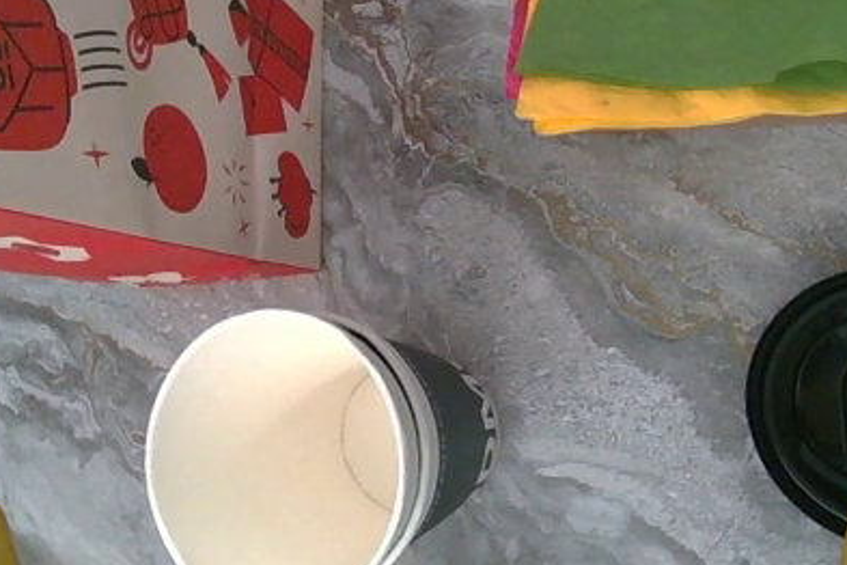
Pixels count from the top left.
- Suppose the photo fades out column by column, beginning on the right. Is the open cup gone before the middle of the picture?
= no
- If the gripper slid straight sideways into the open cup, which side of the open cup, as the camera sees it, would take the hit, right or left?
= right
